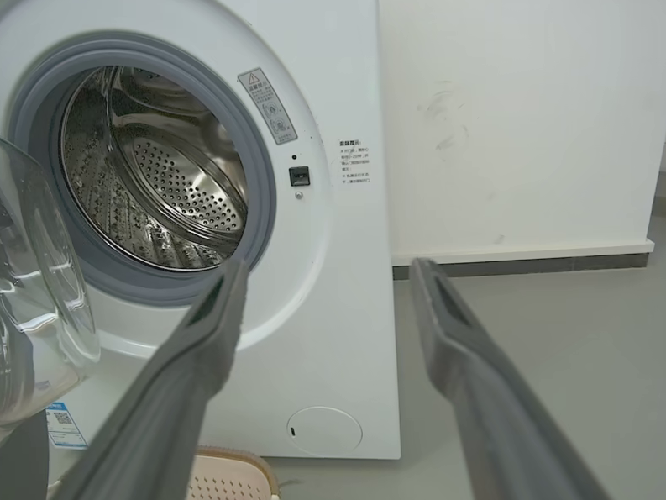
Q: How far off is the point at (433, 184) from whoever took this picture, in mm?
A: About 1046 mm.
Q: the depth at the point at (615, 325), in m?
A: About 0.921 m.
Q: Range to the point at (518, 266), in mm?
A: About 1126 mm.
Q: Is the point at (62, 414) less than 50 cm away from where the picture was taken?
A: No.
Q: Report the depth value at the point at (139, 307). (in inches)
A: About 22.7 in.
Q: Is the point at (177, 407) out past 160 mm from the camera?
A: No.
